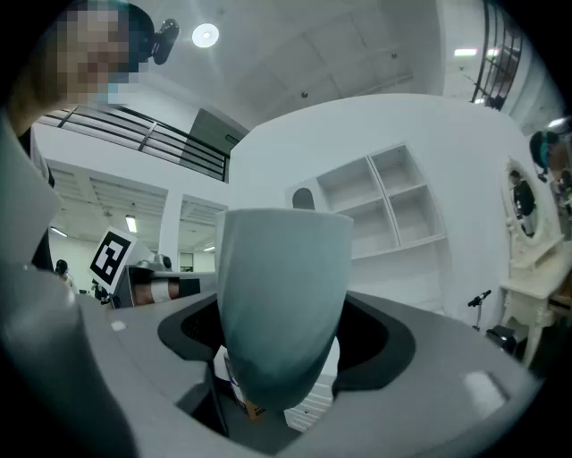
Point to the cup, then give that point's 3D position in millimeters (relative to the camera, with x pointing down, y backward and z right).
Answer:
(281, 296), at (24, -45, -2)

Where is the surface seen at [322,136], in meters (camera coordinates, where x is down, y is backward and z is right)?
(-0.982, -1.271, 0.392)

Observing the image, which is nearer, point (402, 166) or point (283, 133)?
point (402, 166)

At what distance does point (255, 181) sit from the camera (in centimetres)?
183.7

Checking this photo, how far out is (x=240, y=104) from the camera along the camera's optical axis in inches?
103.97

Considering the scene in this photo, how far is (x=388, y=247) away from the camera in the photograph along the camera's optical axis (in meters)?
0.832

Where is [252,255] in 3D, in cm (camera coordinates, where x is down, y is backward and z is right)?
(0.9, -4.4, -1.1)

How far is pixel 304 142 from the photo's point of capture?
4.607ft

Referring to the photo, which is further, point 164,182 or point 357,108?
point 164,182

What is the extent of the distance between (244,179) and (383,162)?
1856mm

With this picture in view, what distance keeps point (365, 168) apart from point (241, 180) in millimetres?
1795

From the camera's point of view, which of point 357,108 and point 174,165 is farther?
point 174,165

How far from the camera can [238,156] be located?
2.290 m

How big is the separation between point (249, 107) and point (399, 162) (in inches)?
152.33

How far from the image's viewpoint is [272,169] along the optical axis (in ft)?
5.423

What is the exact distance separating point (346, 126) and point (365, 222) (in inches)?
39.26

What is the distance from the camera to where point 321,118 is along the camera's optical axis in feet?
4.293

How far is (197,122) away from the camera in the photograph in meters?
2.460
